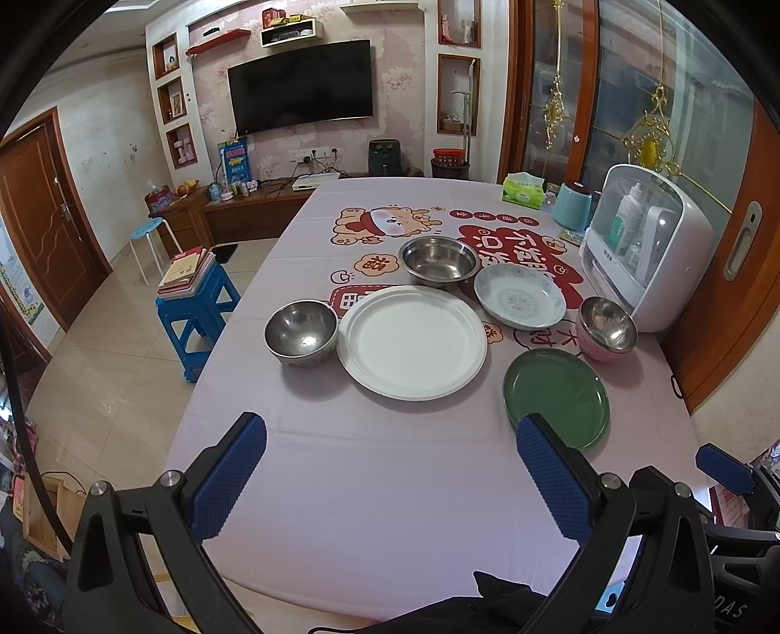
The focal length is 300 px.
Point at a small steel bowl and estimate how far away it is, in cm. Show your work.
Position in the image: (301, 332)
Opposite edges: (263, 332), (336, 332)
Span in pixels = 336 − 263 = 73 px
Actual span ≈ 10.9 cm
Depth = focal length × actual span ÷ span in pixels = 300 × 10.9 ÷ 73 = 44.8 cm
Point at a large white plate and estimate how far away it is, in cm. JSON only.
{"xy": [412, 341], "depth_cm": 45.9}
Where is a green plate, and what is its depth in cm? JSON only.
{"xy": [556, 398], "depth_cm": 37.4}
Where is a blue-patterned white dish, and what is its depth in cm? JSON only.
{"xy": [519, 296], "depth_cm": 52.2}
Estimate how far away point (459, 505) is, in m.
0.294
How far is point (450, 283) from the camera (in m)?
0.524
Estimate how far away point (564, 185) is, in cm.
69.0
